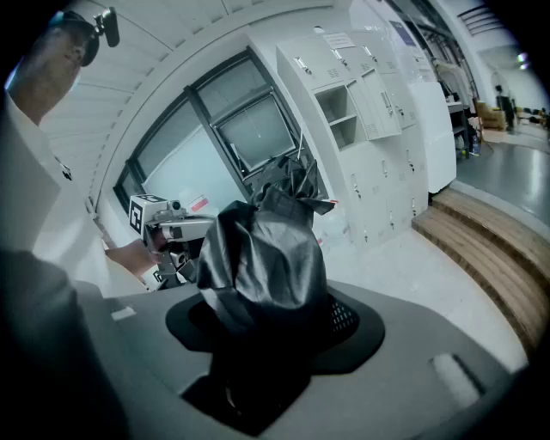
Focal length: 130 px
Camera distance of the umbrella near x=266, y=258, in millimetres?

78

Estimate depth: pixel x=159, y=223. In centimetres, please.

17.4

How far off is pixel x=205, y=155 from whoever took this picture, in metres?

1.469

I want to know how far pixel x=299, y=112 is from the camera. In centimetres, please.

99.6

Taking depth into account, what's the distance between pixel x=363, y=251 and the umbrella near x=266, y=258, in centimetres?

135.1

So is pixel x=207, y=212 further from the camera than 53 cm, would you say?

Yep

